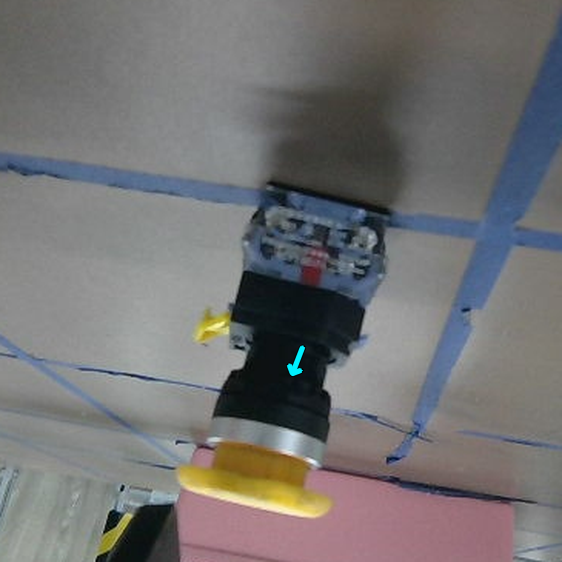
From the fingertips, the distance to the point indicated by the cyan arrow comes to 4.0 centimetres.
